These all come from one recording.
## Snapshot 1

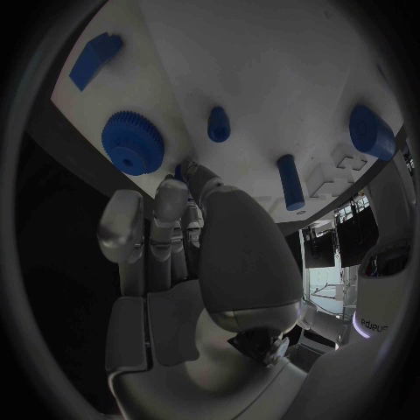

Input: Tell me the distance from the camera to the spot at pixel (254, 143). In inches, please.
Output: 3.2 in
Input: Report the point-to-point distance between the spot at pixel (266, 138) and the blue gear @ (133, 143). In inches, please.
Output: 4.1 in
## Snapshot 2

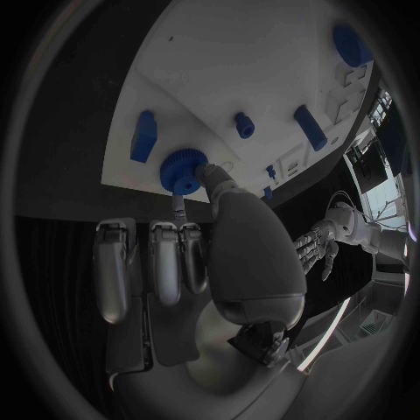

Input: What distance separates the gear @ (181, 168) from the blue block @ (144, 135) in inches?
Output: 2.4 in
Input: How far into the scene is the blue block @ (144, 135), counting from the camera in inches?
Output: 2.4 in
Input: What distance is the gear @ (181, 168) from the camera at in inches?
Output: 4.7 in
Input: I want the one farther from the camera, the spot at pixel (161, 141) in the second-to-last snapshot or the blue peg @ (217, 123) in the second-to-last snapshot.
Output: the spot at pixel (161, 141) in the second-to-last snapshot
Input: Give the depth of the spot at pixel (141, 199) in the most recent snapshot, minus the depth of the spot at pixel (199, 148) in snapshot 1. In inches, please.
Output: 3.4 in
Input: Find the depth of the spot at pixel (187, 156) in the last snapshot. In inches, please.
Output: 4.5 in
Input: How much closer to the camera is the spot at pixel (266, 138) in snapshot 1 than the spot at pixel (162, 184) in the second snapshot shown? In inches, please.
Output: 2.1 in
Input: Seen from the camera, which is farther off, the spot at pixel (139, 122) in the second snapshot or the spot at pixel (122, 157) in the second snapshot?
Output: the spot at pixel (122, 157) in the second snapshot
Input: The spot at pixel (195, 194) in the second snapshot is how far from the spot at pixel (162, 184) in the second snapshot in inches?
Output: 3.4 in
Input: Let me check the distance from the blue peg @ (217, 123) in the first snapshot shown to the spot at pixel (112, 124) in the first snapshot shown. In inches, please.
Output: 3.2 in
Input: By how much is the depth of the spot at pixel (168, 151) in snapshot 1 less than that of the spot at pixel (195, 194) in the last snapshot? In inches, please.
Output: 3.9 in
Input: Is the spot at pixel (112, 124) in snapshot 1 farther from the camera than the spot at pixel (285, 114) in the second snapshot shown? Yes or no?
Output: no
